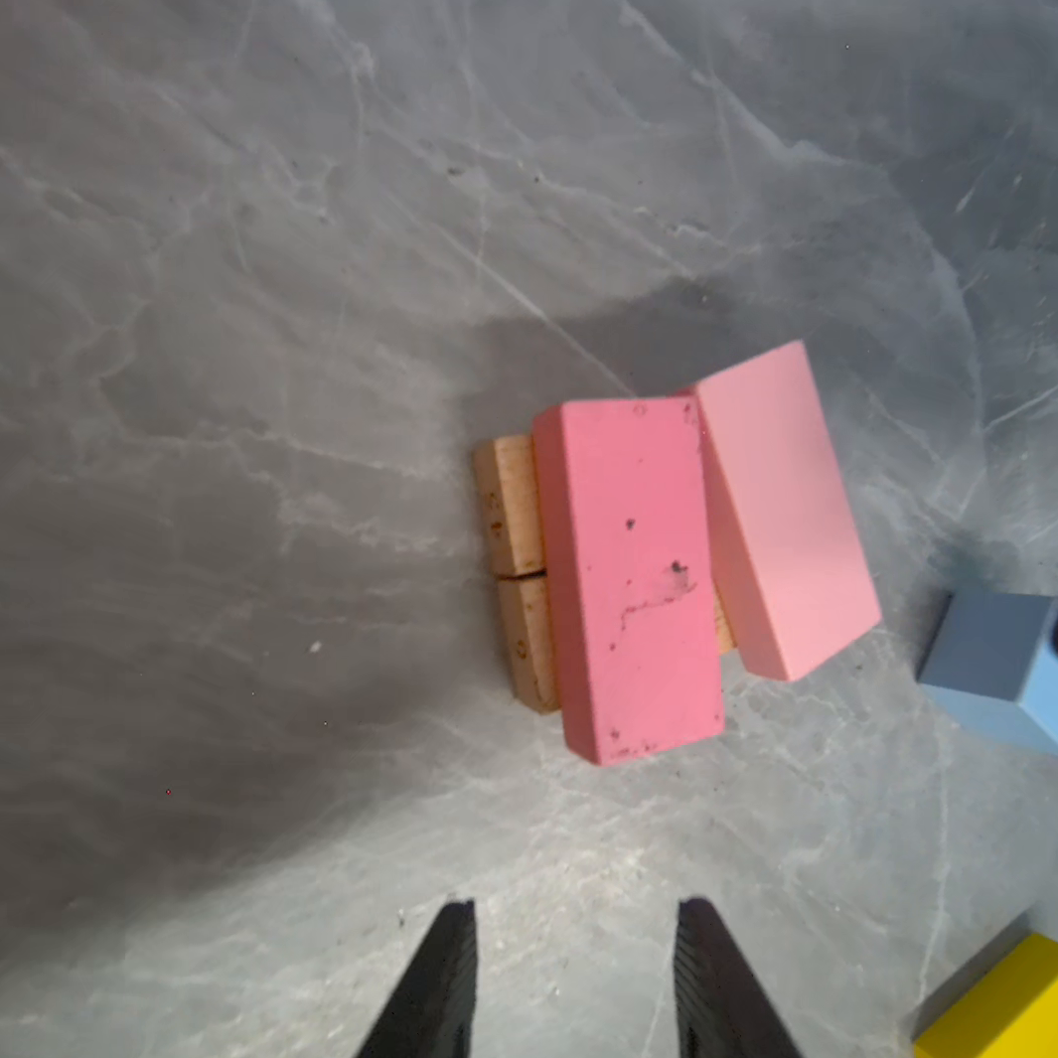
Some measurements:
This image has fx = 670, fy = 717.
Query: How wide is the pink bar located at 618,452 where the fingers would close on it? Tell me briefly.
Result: 3 centimeters or so.
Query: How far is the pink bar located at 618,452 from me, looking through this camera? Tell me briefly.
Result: Looks like 12 centimeters.
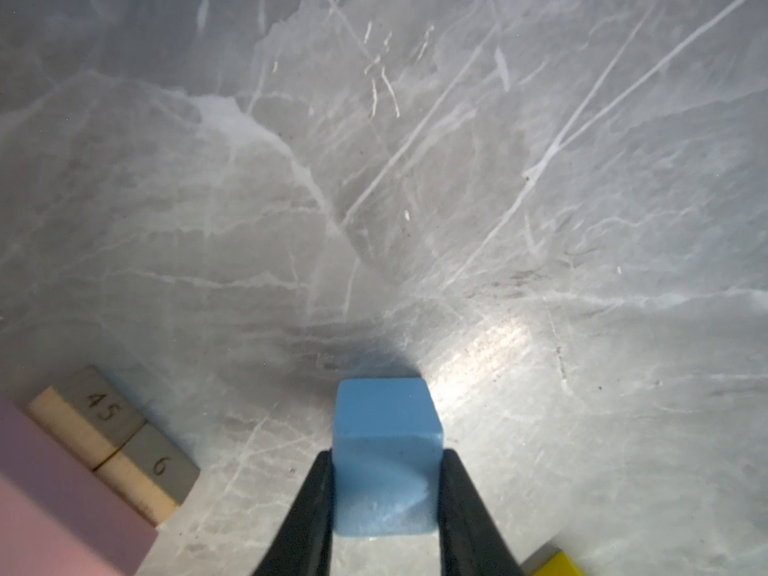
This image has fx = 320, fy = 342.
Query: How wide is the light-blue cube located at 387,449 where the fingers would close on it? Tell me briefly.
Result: 3 centimeters or so.
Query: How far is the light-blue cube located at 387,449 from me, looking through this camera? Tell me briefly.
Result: Looks like 9 centimeters.
